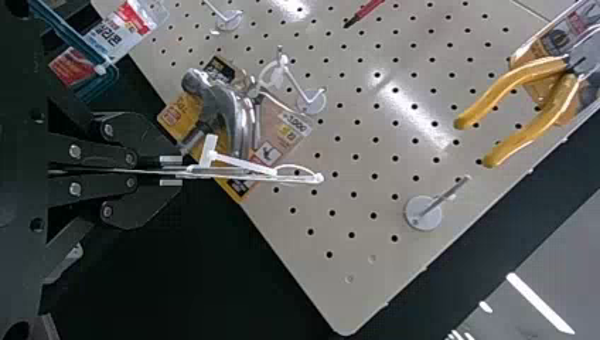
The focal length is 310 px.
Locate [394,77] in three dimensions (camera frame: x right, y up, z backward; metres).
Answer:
(0.102, 0.105, -0.352)

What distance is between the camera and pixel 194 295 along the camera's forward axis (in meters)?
0.317

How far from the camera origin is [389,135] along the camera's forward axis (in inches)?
13.01

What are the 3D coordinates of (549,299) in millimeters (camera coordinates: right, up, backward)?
(242, -130, -302)

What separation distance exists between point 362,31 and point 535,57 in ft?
0.642

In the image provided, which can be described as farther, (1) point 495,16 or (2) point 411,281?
(1) point 495,16

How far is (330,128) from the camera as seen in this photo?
1.126ft

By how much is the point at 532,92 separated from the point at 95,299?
466 mm

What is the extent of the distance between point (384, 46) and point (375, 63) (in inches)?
1.03

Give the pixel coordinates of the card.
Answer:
[248, 174]

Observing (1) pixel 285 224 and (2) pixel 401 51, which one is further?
(2) pixel 401 51

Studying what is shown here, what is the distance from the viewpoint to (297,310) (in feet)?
0.967

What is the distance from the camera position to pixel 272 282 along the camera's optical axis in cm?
30.9

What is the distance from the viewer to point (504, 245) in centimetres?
30.4

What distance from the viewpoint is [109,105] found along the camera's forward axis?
414mm

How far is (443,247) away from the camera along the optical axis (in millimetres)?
288

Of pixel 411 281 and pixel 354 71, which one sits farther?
pixel 354 71
